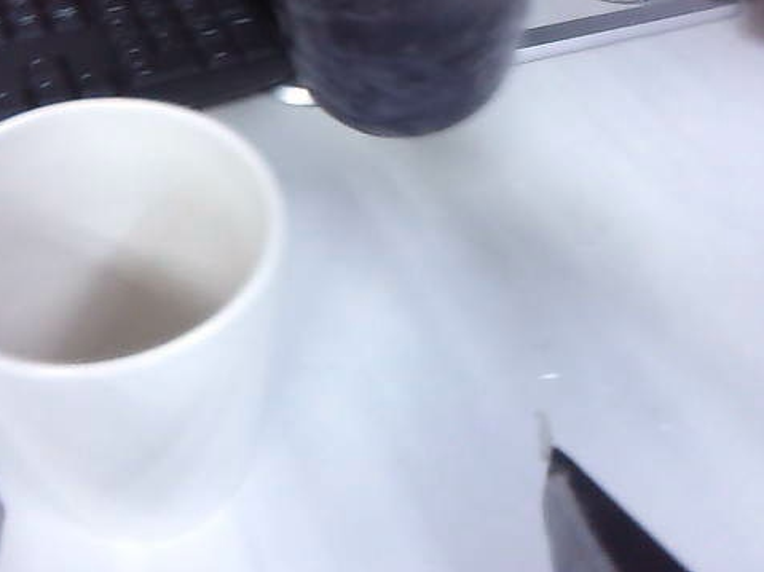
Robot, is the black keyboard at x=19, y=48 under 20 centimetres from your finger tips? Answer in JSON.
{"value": false}
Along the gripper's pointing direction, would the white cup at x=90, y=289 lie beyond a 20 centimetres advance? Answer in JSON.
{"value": false}
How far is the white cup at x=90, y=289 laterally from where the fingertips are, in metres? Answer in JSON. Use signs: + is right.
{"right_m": -0.069}
